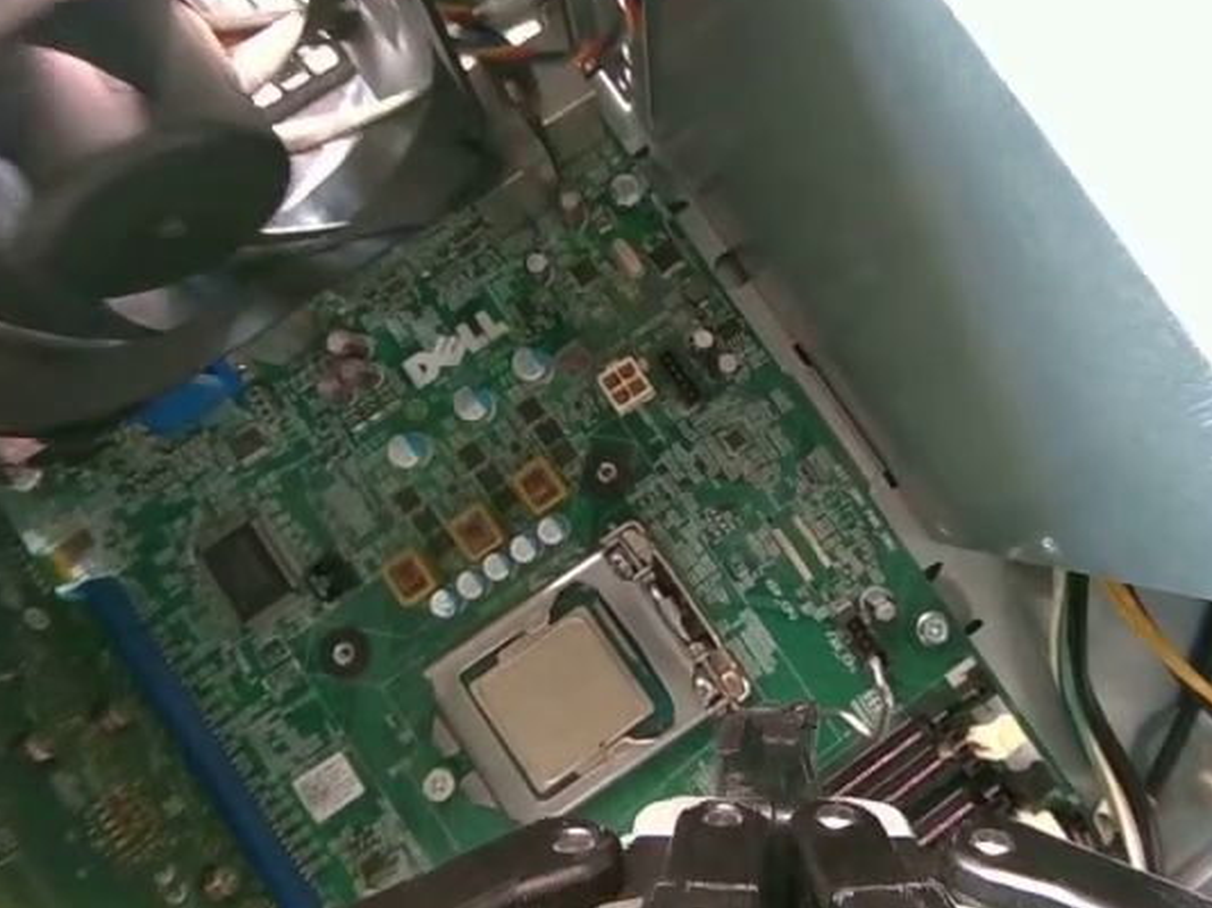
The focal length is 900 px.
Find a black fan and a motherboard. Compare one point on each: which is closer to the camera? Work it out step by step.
Black fan: at (187, 178), depth ≈ 11.7 cm
Motherboard: at (514, 518), depth ≈ 21.6 cm
Comparison: 11.7 < 21.6
Closer to the camera: black fan
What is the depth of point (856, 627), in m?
0.214
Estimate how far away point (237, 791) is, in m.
0.203
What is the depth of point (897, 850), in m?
0.098
